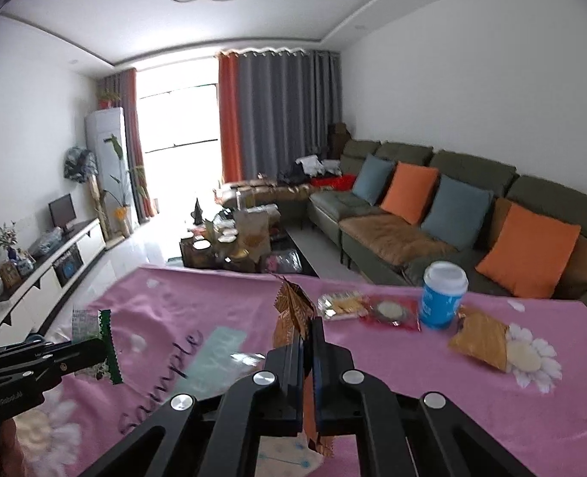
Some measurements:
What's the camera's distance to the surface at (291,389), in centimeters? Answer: 6.9cm
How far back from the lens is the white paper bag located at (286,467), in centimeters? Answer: 13.4cm
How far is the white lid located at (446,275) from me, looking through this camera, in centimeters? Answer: 28.6cm
